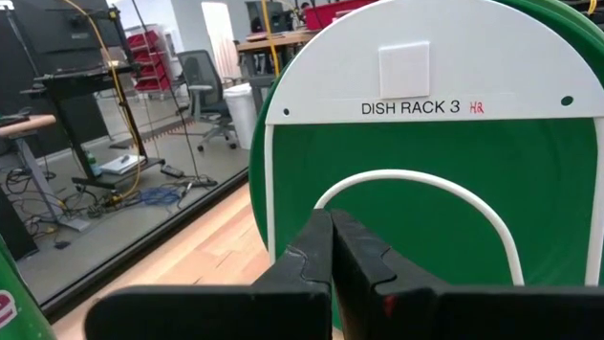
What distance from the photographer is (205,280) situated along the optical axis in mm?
352

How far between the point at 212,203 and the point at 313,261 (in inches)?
19.04

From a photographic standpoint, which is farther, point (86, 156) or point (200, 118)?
point (200, 118)

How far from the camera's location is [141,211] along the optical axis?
222.5 cm

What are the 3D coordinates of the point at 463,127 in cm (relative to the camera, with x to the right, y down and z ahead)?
(8.7, -2.3, 16.5)

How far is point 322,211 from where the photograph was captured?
0.10 meters

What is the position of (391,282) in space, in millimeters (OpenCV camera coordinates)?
(17, 22, 60)

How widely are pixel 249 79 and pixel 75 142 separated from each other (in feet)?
4.99

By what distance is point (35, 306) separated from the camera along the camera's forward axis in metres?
0.21

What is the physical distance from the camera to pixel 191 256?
0.40m

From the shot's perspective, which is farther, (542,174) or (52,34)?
(52,34)

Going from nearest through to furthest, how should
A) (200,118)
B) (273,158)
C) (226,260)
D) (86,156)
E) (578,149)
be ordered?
(578,149) → (273,158) → (226,260) → (86,156) → (200,118)

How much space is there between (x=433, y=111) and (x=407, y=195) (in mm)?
52

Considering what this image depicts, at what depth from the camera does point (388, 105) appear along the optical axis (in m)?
0.17

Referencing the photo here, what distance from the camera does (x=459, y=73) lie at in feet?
0.51

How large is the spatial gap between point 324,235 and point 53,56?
109.35 inches

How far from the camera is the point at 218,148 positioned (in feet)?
11.03

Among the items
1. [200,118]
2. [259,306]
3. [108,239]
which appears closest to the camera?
[259,306]

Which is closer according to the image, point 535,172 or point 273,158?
point 535,172

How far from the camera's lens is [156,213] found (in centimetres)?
216.5

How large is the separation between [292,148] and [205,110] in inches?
127.48

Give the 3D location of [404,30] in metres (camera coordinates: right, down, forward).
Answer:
(0.053, -0.072, 0.159)

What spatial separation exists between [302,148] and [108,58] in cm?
270.1
